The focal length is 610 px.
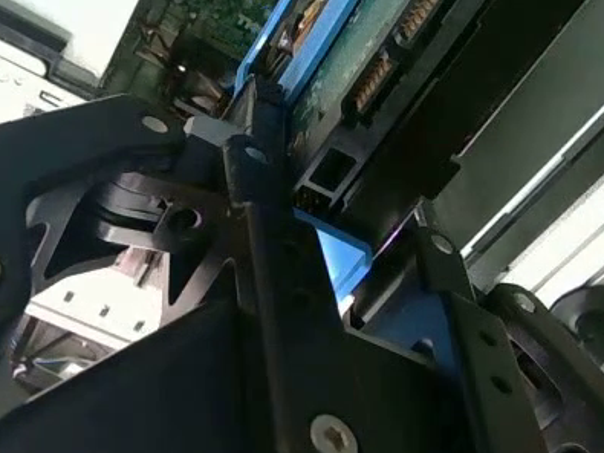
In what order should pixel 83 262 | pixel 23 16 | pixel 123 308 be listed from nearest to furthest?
pixel 83 262, pixel 23 16, pixel 123 308

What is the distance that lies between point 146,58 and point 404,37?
0.981 ft

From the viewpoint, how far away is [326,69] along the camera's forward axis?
0.447ft

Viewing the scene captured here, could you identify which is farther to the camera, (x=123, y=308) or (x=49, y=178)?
(x=123, y=308)

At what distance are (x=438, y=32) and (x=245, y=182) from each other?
0.04 meters

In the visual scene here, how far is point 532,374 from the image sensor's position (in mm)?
112

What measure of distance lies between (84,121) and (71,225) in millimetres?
18

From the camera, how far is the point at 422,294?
11.1 cm

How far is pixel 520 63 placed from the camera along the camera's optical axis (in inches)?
4.34

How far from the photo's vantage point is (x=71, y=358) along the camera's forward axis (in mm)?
1867

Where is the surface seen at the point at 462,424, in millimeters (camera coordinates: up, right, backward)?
(-26, 21, -82)

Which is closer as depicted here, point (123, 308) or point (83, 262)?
point (83, 262)

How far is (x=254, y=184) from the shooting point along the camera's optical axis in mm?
107

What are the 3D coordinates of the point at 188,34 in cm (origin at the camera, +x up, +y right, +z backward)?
(13.5, -8.0, -41.5)

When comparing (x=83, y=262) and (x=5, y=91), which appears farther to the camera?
(x=5, y=91)

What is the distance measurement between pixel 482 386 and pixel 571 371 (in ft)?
0.10

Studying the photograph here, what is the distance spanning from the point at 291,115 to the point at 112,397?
9.2 centimetres

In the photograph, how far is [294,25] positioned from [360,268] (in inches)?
3.24

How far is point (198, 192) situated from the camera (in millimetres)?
109

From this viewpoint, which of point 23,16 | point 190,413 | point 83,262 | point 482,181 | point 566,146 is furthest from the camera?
point 482,181

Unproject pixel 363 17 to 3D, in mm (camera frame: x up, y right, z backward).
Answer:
(45, 13, -127)

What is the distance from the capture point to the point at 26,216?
0.253 feet

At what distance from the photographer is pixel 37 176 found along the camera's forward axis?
8.2 cm
